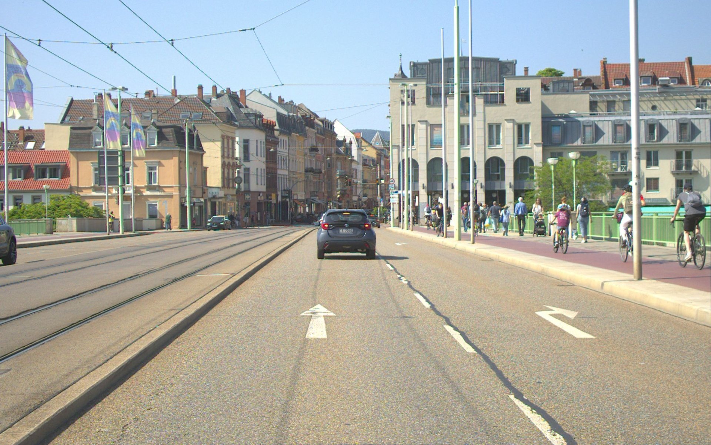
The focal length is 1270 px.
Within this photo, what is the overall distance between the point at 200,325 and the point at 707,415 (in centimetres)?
797

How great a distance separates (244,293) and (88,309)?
406 centimetres

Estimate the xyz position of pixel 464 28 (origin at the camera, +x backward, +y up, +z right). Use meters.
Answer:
(-54.45, 8.06, 4.80)

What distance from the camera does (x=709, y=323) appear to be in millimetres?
16214

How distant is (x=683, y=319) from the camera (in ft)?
56.2

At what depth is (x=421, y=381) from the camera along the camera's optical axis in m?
11.0

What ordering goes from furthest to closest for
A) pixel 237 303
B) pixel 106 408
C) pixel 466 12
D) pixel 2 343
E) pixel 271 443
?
pixel 466 12 → pixel 237 303 → pixel 2 343 → pixel 106 408 → pixel 271 443

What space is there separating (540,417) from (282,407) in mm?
1921

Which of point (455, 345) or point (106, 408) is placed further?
point (455, 345)

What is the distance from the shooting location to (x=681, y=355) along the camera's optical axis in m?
13.0

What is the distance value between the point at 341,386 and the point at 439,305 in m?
8.83

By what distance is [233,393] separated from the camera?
1016 cm

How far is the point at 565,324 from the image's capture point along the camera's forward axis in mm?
16297

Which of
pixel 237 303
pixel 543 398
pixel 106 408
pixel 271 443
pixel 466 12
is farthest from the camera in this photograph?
pixel 466 12

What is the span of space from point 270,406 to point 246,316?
306 inches

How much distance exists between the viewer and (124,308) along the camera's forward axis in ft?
58.2

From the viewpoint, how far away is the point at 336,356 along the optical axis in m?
12.7

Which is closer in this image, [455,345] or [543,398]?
[543,398]

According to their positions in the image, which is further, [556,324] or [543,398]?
[556,324]

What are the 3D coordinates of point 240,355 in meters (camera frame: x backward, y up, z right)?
(-12.75, -1.37, -1.13)

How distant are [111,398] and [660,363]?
546 cm

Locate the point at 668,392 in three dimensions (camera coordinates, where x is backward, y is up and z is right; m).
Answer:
(-10.46, -1.43, 2.60)

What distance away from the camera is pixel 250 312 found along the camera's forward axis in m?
17.9
